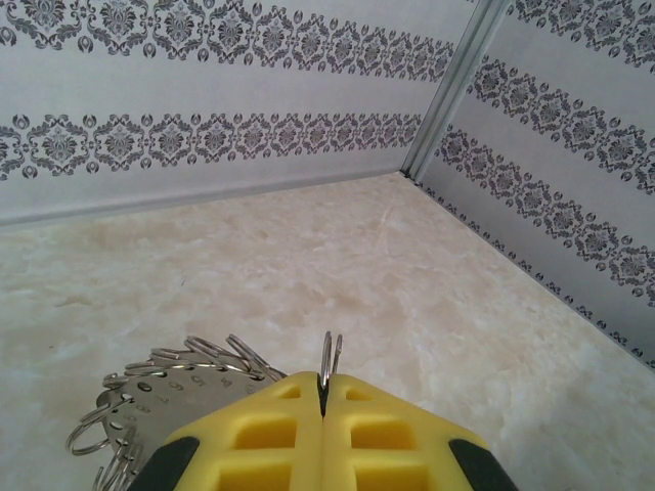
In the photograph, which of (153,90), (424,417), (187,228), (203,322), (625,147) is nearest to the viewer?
(424,417)

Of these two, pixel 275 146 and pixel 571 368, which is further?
pixel 275 146

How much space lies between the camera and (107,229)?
0.446 m

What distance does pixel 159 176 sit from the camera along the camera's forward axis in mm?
515

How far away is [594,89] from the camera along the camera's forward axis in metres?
0.598

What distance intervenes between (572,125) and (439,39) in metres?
0.257

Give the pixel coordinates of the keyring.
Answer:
(326, 358)

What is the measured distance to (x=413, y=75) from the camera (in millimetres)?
694

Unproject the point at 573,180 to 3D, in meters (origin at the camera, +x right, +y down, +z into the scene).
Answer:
(0.408, -0.110, 0.643)

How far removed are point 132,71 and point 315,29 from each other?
238 mm

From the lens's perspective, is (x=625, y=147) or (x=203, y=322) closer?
(x=203, y=322)

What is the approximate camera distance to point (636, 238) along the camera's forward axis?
0.596 meters

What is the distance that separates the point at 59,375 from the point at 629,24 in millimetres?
791

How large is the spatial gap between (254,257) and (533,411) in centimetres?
35.2

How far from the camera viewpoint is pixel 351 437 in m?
0.068

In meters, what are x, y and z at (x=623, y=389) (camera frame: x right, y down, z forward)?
(0.377, 0.175, 0.495)

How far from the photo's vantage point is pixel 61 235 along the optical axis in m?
0.417

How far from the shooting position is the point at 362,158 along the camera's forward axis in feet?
2.470
